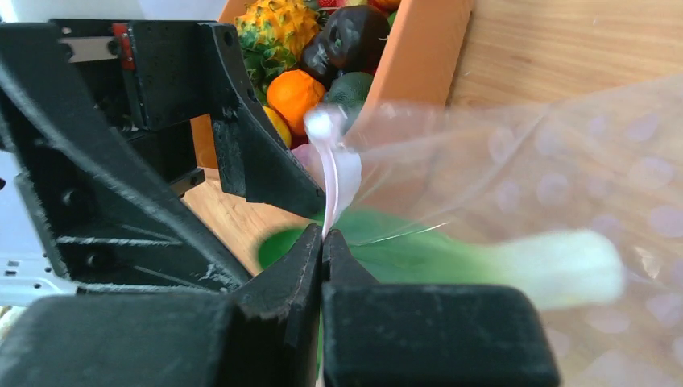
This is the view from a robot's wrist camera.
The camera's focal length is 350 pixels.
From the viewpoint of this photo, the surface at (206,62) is 7.4 inches away.
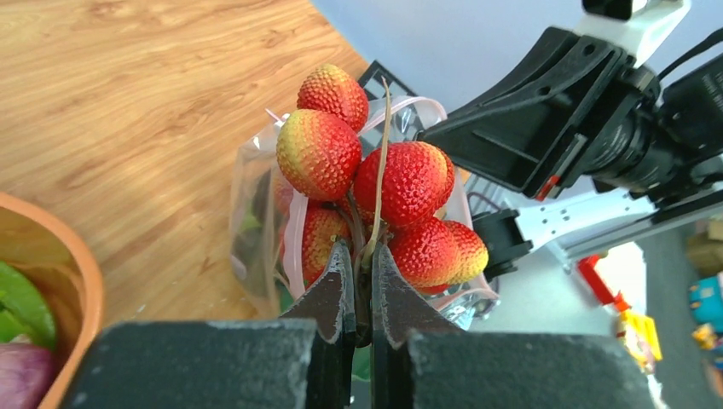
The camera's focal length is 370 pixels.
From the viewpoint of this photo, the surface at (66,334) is 11.4 inches away.
